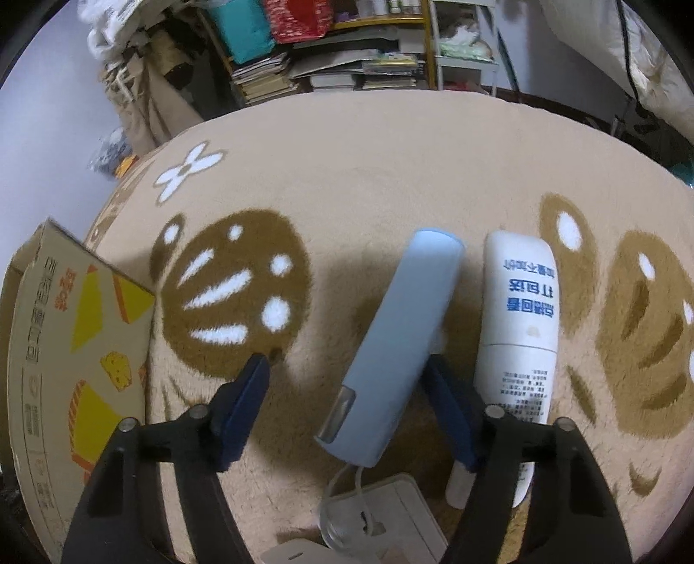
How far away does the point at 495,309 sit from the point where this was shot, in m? It's 0.109 meters away.
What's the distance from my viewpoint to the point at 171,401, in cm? It's roughly 13.5 centimeters from the lens.
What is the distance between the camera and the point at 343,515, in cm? That's 8.7 centimeters.
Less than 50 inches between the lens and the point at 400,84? yes
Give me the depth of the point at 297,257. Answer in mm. 154 millimeters.
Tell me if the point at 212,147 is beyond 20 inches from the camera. no
